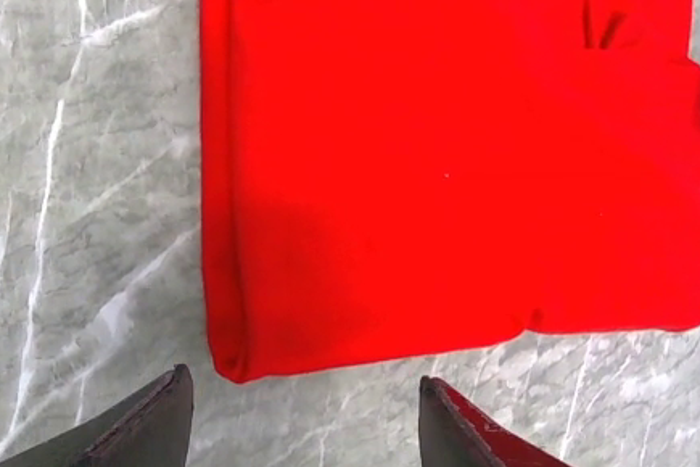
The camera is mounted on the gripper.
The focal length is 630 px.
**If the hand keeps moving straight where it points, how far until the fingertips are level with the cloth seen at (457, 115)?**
16.0 centimetres

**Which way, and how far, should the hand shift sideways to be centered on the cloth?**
6.0 centimetres to the right

